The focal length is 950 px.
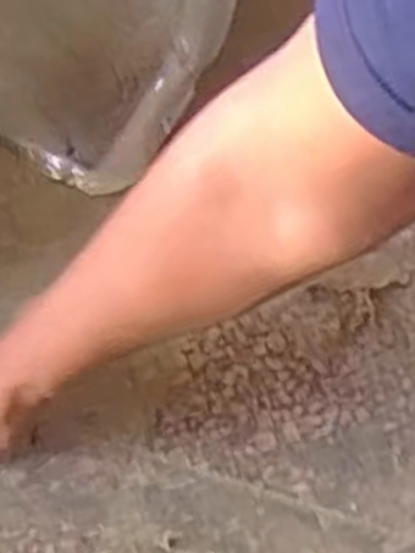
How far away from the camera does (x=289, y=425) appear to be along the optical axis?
0.701 metres

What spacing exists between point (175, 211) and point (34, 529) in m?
0.306

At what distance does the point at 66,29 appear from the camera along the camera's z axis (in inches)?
33.87

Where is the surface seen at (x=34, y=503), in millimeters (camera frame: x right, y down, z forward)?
(-122, 160, 676)

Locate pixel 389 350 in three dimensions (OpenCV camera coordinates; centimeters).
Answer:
(13.7, 5.6, 73.5)

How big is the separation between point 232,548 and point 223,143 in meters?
0.334

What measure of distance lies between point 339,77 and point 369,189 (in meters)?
0.061

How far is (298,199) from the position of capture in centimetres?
41.5

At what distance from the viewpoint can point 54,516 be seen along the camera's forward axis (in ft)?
2.198

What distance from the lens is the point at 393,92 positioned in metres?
0.328

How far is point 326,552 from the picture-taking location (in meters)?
0.649

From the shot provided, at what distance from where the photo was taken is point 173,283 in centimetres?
49.0

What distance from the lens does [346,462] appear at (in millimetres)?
684

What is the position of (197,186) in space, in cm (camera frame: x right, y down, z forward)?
(-0.5, -4.3, 44.9)

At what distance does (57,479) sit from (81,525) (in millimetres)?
39

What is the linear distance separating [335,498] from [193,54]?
0.390 meters

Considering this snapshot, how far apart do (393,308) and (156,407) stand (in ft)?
0.655

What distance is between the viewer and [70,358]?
1.813 feet
